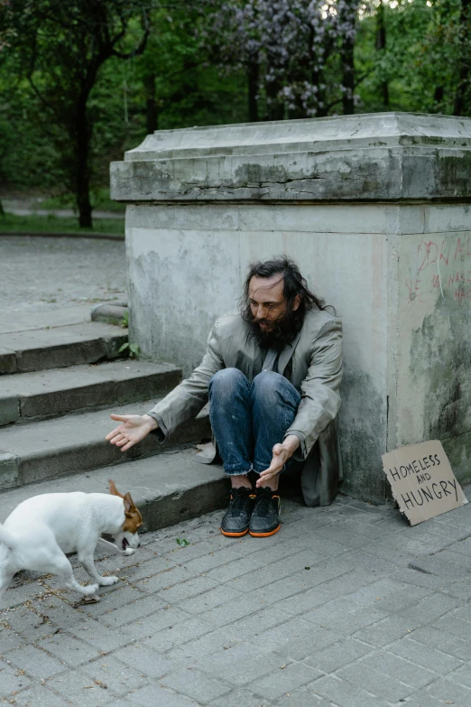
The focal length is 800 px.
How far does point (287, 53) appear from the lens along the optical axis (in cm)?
1317

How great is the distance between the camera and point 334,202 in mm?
4289

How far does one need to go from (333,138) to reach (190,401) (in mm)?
1621

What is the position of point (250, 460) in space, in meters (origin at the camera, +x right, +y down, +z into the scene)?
(0.08, 0.55, 4.18)

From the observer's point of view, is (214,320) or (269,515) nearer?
(269,515)

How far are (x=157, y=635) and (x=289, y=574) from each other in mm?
737

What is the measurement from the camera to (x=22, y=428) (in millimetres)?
4535

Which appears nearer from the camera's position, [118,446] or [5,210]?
[118,446]

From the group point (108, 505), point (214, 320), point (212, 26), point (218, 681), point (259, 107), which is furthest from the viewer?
point (259, 107)

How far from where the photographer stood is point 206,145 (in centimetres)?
511

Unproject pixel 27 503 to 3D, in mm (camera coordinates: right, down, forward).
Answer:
(-797, 574, 3074)

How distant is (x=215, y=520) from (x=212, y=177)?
207cm

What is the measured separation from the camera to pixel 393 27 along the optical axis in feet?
51.4

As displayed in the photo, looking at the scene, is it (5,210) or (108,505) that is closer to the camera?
(108,505)

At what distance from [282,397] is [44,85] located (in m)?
20.4

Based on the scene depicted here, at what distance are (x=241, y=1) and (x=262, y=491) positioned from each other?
38.5 feet

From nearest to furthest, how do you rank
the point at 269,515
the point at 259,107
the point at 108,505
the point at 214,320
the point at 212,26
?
the point at 108,505 < the point at 269,515 < the point at 214,320 < the point at 212,26 < the point at 259,107

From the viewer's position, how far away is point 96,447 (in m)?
4.32

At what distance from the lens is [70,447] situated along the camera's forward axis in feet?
13.8

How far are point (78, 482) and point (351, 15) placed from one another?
1099 cm

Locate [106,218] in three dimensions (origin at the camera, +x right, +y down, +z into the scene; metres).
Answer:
(-3.42, -3.57, 21.33)

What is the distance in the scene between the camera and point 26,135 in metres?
26.9

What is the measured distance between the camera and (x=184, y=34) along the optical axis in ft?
53.3
